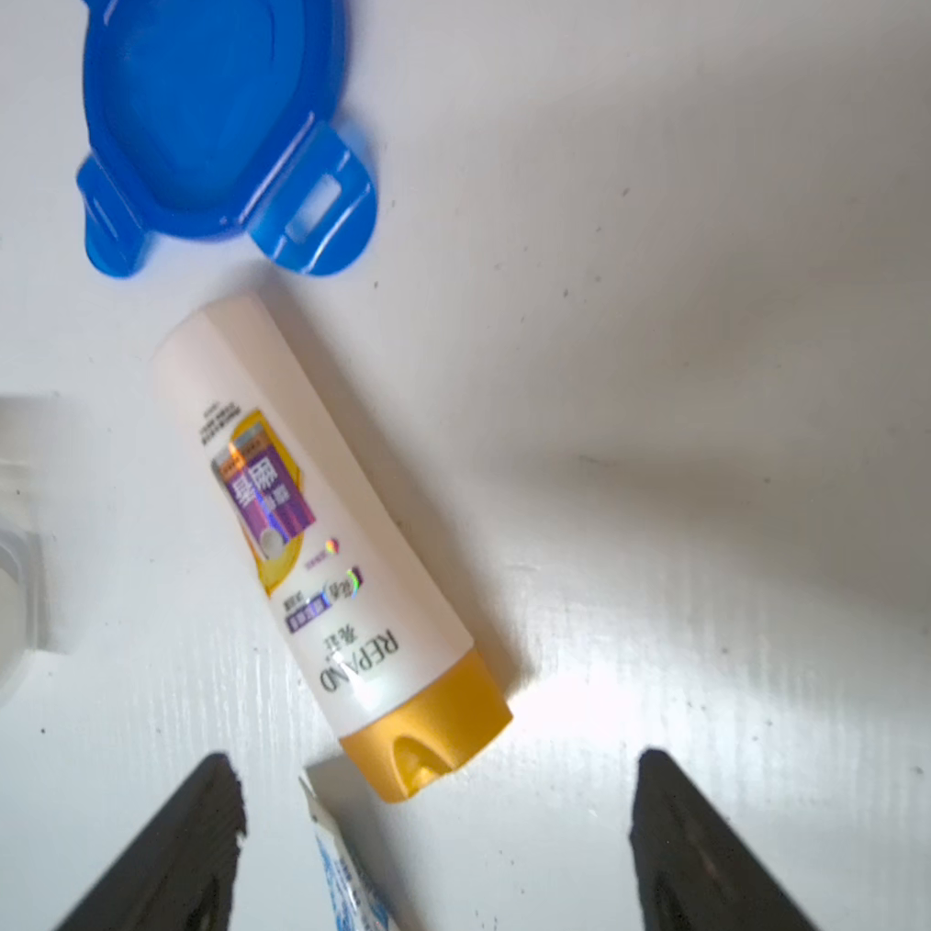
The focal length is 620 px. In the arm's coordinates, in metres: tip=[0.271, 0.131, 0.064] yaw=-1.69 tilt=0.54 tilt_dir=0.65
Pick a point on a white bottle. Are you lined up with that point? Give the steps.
White bottle: at (383, 650)
Going straight down, the gripper lands at: (523, 642)
Offset right in the picture ≈ -0.026 m
Offset up in the picture ≈ 0.002 m
Picture right, in the arm's axes = (cos(yaw), sin(yaw)) = (cos(-1.69), sin(-1.69)) = (-0.119, -0.993)
Picture up, in the arm's axes = (-sin(yaw), cos(yaw)) = (0.993, -0.119)
Move = offset right · picture right + offset up · picture up = -0.026 · (-0.119, -0.993) + 0.002 · (0.993, -0.119) = (0.005, 0.026) m
Goal = tip + move = (0.271, 0.131) + (0.005, 0.026) = (0.276, 0.157) m
Distance to move = √(0.005² + 0.026²) = 0.026 m
Lined up (within 0.02 m)? 0.026 ≥ 0.02, so no
